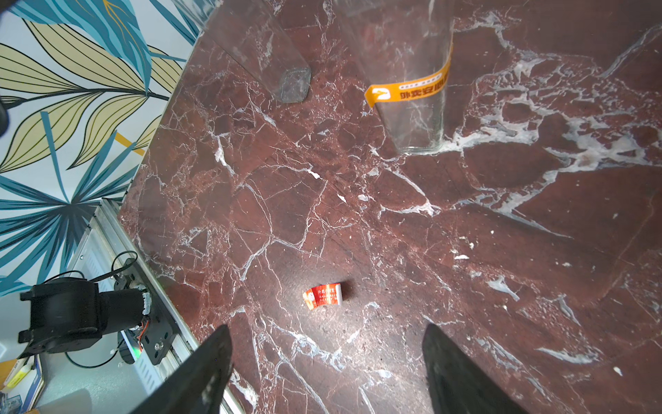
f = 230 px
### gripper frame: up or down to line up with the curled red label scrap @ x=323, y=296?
down

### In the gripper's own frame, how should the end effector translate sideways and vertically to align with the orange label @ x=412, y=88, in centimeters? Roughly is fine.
6 cm right; 8 cm up

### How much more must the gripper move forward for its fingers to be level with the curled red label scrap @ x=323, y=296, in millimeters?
148 mm

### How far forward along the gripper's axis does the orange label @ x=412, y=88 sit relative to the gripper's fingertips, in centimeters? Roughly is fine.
11 cm

